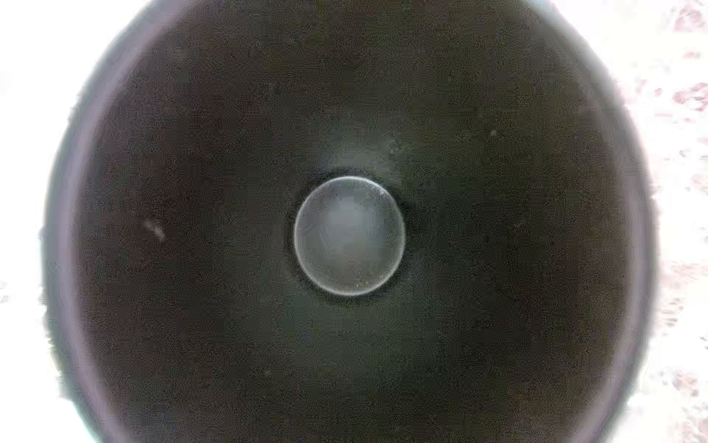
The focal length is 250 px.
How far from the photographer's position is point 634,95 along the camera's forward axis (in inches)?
9.47

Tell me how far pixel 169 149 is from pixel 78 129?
0.046ft

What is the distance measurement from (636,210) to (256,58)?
0.252ft

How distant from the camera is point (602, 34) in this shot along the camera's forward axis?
256 millimetres

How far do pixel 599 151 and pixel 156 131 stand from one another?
84 mm

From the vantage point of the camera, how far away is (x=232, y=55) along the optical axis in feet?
0.162

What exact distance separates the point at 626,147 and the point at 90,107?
89 millimetres

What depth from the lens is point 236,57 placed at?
50mm

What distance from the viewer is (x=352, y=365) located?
84 millimetres

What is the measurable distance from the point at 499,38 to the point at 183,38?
0.186 ft

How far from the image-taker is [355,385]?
0.245ft

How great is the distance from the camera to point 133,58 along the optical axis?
0.040m

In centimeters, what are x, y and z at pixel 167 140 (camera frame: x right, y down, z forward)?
(-3.7, -1.5, 5.0)

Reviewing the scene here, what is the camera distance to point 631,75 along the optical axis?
0.245 m

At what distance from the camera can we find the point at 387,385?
7.2cm

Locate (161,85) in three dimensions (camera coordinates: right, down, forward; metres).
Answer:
(-0.034, -0.023, 0.044)

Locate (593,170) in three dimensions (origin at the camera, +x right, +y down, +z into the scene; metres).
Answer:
(0.047, -0.009, 0.048)
